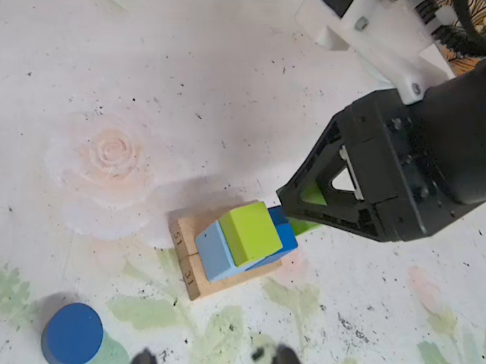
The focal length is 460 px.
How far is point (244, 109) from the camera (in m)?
0.428
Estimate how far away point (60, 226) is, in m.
0.291
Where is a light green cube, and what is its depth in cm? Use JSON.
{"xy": [248, 226], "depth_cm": 28.6}
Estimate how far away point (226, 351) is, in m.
0.303
